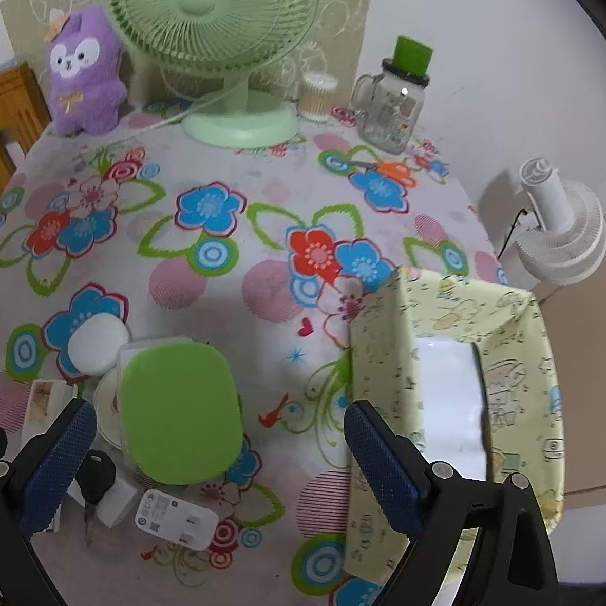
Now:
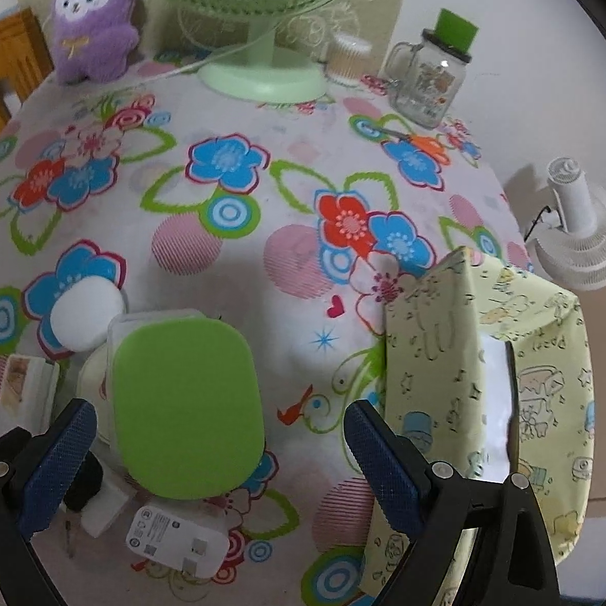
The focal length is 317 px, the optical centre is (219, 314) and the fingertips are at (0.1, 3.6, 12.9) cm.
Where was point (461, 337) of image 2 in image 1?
[398, 341]
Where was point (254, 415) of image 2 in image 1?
[234, 418]
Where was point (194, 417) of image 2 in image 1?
[186, 419]
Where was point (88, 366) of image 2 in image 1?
[101, 387]
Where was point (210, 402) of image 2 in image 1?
[198, 407]
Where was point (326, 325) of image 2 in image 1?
[298, 343]
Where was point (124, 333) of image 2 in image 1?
[128, 357]
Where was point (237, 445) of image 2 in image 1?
[220, 440]
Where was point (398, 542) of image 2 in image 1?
[369, 521]
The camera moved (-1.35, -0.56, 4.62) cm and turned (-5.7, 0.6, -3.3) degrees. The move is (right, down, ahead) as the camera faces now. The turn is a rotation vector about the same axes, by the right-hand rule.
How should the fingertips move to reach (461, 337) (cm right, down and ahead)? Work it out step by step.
Match in image 1: (398, 341)
Lens distortion: too large to triangulate
Depth ≈ 11.7 cm
Right of the camera ≈ 11.5 cm
Down from the camera ≈ 1.1 cm
From the fingertips = (right, down, depth) − fingertips = (11.5, 1.1, 11.7) − (0.1, 3.6, 12.9) = (11.4, -2.5, -1.2) cm
Would closing now pinch that exact spot? no
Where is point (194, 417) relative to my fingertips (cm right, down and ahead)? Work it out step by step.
Match in image 1: (186, 419)
Lens distortion: small
With the camera's turn undone = (186, 419) rotated by (5.7, -0.6, 3.3) degrees = (179, 383)
Disparity in y = 383 − 417 = -34 px
Pixels from centre = 383 − 314 = 69 px
Depth = (focal length × move down − pixels from centre × move ahead) / disparity = (317 × (-0.56) − 69 × 4.62) / (-34) = (-177.52 − 318.78) / (-34) = -496.3 / (-34) = 14.6 cm
Right of the camera ≈ -1.2 cm
Down from the camera ≈ 4.9 cm
From the fingertips = (right, down, depth) − fingertips = (-1.2, 4.9, 14.6) − (0.1, 3.6, 12.9) = (-1.3, 1.3, 1.7) cm
Would closing now pinch that exact spot? maybe
